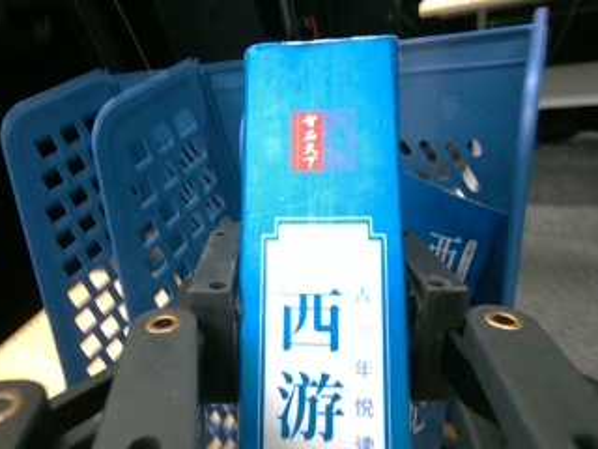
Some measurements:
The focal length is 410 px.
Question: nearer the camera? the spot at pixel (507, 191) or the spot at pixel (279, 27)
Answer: The spot at pixel (507, 191).

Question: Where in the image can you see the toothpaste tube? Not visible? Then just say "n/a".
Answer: n/a

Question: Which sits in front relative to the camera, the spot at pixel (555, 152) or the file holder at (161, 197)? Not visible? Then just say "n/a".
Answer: The file holder at (161, 197).

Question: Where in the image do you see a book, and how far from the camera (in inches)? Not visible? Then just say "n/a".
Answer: (318, 188), 3.2 inches

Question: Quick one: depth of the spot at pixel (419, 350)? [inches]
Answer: Approximately 3.1 inches.

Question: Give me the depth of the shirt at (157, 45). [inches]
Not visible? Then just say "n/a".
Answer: n/a

